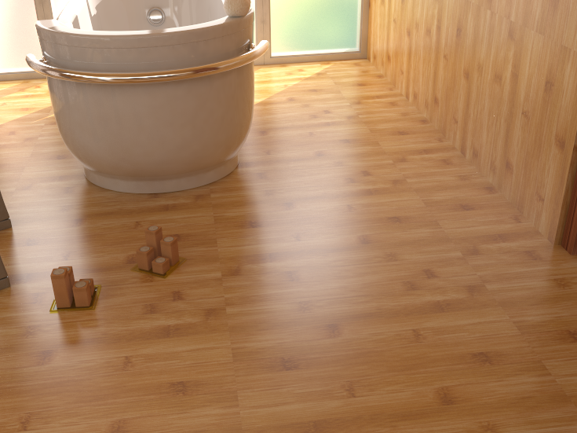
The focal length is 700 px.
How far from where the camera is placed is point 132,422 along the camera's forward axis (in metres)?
1.71

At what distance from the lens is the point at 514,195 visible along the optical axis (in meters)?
2.75

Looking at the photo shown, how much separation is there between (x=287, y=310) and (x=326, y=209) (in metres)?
0.71

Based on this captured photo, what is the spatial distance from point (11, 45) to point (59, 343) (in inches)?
118

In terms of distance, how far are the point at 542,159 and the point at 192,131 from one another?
50.5 inches

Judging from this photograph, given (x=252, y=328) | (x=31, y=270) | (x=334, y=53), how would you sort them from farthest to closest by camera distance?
(x=334, y=53), (x=31, y=270), (x=252, y=328)

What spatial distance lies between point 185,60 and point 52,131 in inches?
53.5

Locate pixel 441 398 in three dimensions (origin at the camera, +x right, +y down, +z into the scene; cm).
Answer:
(39, 46, 180)

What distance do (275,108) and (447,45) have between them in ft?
3.24

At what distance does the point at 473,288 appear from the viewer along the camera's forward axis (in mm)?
2251

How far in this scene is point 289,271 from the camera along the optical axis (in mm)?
2345

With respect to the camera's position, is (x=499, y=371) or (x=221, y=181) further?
(x=221, y=181)

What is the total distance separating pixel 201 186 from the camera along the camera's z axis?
295 cm

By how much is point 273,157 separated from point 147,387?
5.29 feet

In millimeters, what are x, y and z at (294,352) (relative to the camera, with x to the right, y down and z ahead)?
(17, 383, 1960)

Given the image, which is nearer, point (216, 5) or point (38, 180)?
point (38, 180)

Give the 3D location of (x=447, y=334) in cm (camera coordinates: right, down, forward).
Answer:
(46, 34, 203)

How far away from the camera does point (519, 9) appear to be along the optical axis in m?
2.61

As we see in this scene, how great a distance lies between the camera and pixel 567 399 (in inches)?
70.6

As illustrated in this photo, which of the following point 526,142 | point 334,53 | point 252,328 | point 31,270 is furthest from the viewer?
point 334,53

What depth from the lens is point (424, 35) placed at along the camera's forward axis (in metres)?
3.62

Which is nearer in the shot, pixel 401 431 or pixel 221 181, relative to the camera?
pixel 401 431

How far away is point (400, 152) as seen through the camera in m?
3.27
